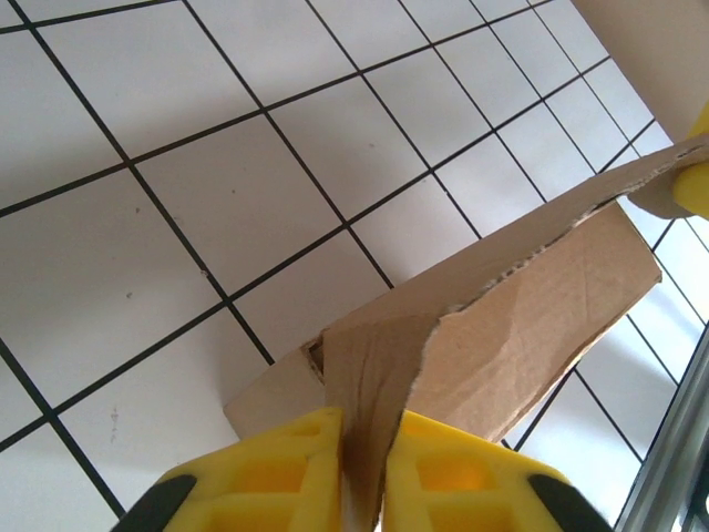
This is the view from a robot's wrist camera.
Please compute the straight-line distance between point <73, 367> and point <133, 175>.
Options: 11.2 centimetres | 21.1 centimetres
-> 11.2 centimetres
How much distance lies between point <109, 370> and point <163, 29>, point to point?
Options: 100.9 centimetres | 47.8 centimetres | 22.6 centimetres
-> 22.6 centimetres
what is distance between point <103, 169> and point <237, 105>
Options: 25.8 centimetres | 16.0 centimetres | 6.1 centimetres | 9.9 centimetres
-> 9.9 centimetres
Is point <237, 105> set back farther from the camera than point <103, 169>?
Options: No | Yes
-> Yes
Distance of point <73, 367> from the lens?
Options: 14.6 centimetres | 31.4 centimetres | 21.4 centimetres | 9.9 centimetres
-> 21.4 centimetres
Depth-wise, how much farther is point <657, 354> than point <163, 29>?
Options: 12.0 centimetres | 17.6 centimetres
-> 12.0 centimetres
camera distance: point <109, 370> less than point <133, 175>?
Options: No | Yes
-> Yes
